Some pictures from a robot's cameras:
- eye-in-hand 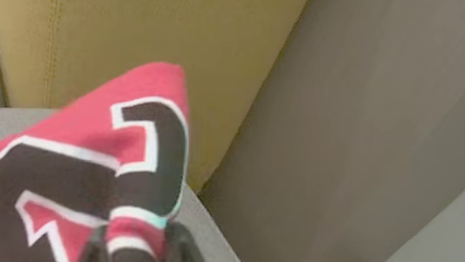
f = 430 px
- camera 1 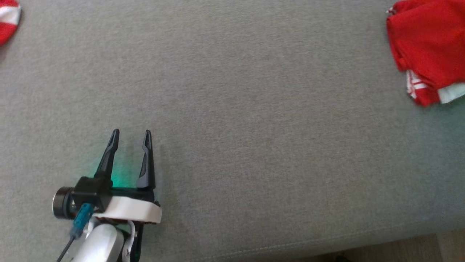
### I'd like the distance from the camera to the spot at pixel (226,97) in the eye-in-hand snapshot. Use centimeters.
55.2cm.

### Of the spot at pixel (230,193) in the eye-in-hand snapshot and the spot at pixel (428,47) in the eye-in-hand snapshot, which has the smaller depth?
The spot at pixel (428,47) in the eye-in-hand snapshot.

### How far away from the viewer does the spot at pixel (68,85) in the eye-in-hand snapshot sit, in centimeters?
42.5cm.

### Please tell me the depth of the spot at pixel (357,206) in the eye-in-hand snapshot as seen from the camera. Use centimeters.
55.5cm.

